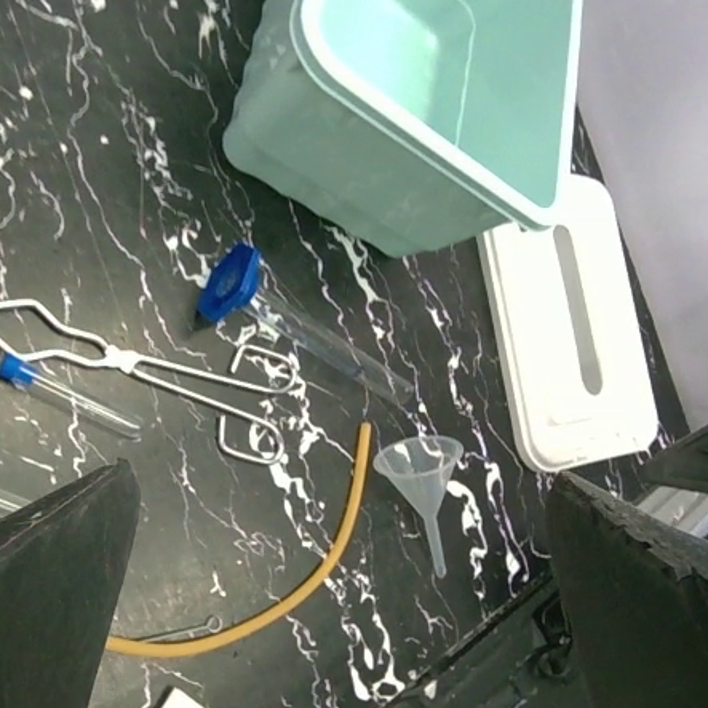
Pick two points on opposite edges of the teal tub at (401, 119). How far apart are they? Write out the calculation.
Physical size: about 23.2 cm
Edges: (227, 127), (571, 127)
Apparent size = 571 - 227 = 344 px
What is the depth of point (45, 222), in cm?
39.6
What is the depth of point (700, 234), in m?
0.74
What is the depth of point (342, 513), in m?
0.48
